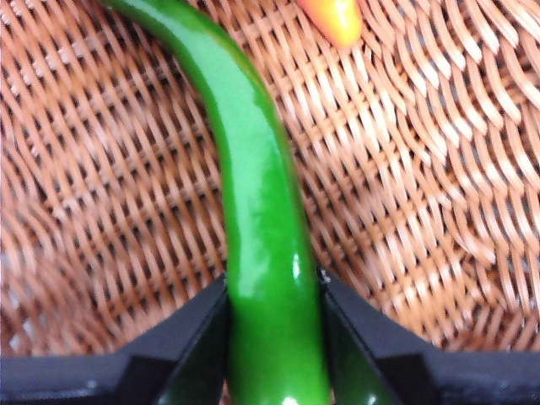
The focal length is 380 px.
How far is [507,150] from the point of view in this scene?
0.14m

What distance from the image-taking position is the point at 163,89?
0.485 feet

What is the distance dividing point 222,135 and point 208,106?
1.1 cm

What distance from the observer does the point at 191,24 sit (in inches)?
4.85

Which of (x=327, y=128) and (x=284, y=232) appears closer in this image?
(x=284, y=232)

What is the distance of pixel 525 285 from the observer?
0.462ft

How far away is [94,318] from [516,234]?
160 millimetres

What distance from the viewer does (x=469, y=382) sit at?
6.0 cm

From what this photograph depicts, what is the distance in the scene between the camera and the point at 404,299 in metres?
0.15

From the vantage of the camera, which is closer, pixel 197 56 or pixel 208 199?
pixel 197 56

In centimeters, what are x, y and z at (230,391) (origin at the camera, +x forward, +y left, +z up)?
(10.5, 1.2, -5.1)

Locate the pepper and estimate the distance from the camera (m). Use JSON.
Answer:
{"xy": [257, 211], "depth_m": 0.108}

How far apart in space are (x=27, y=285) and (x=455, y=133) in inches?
6.72

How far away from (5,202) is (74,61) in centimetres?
6.0

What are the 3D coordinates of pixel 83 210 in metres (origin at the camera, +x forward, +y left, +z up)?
(0.147, 0.074, -0.003)

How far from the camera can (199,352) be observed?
89 mm

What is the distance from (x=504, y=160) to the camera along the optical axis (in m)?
0.14
